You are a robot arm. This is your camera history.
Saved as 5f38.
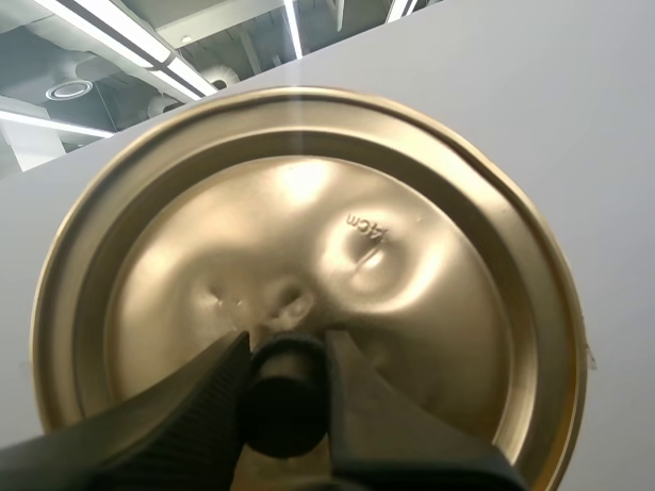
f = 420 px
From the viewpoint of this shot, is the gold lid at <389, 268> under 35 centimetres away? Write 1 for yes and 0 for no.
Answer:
1
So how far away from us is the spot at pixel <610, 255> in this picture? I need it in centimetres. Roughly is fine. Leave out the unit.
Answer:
32
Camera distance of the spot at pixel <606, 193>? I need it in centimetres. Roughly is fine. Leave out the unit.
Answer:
32
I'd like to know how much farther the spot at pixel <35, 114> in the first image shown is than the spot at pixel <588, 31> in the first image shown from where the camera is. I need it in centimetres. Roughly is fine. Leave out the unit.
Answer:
105
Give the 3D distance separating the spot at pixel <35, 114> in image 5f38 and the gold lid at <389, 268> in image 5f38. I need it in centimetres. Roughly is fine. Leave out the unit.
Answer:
164
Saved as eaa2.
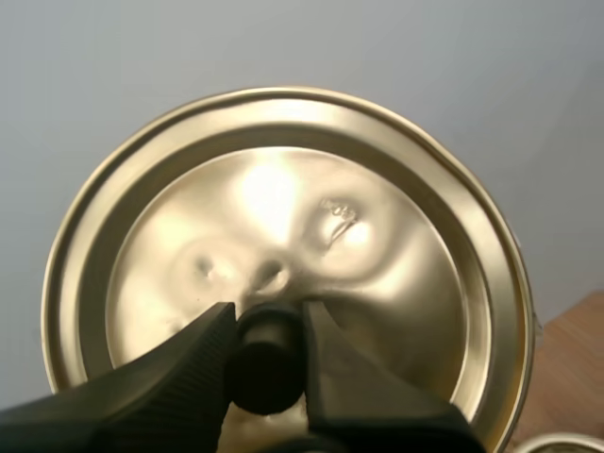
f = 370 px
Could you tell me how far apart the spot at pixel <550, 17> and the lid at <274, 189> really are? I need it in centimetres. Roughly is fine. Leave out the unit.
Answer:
33
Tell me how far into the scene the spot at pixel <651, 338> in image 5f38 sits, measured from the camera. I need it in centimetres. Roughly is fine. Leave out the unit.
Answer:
32
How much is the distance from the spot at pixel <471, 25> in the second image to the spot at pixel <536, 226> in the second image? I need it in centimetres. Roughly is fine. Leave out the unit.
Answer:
26
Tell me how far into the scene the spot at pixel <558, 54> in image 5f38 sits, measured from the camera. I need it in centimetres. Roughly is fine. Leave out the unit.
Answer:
33
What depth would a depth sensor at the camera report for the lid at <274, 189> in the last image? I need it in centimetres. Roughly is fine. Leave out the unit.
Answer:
14
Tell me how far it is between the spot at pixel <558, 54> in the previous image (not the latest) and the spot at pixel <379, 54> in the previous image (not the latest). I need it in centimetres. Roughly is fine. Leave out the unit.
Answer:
14
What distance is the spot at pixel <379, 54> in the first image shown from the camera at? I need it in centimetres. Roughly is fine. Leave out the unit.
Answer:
33
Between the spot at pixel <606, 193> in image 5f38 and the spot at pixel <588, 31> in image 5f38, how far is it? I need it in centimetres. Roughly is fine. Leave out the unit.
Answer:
13
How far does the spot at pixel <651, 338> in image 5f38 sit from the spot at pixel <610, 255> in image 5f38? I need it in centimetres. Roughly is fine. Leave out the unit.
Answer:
8
